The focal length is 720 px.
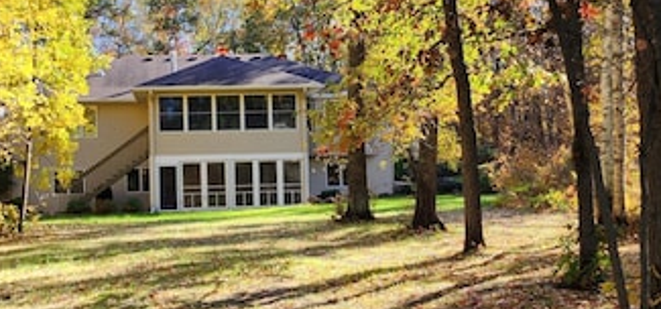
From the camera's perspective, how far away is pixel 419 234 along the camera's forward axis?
1449cm

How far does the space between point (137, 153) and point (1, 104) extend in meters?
11.1

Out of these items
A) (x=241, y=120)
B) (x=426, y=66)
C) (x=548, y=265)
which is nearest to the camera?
(x=426, y=66)

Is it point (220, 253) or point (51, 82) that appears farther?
point (51, 82)

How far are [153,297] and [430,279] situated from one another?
3.43 metres

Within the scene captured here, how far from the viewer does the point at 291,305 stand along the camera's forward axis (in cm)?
770

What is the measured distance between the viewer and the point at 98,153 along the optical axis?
2792 centimetres

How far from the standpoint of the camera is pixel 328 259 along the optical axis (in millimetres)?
11448

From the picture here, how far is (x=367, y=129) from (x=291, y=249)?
2.53 meters

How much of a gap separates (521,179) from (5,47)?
17.6m

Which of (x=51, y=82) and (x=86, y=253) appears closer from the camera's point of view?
(x=86, y=253)

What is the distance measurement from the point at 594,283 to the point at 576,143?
1.80 meters

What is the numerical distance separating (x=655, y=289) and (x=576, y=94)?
1518mm

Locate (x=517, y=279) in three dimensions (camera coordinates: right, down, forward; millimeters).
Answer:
(2216, 1501, 8841)

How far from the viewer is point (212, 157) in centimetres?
2730

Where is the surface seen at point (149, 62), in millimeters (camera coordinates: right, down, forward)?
(-8002, -4082, 31208)

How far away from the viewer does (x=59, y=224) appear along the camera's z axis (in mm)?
20977

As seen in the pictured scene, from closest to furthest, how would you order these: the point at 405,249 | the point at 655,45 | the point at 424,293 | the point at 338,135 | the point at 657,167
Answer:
the point at 655,45 → the point at 657,167 → the point at 424,293 → the point at 405,249 → the point at 338,135

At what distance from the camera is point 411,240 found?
13612 mm

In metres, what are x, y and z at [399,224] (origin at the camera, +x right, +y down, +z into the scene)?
(1.56, 1.63, 16.81)

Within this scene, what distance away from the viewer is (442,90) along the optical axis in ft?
43.8

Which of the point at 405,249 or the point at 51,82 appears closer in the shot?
the point at 405,249

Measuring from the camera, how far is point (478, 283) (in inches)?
343
